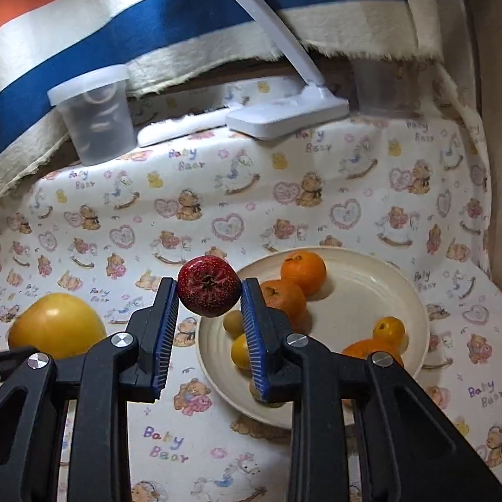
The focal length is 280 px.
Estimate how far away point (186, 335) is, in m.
0.25
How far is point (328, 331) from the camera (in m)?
0.21
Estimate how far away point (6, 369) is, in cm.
11.2
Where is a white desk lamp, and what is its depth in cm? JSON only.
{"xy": [277, 118], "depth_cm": 25.2}
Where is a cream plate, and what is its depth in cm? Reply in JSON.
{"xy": [362, 289], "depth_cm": 23.7}
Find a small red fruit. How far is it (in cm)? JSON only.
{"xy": [208, 281], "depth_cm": 11.5}
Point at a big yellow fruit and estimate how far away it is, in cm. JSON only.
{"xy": [61, 325], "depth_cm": 19.1}
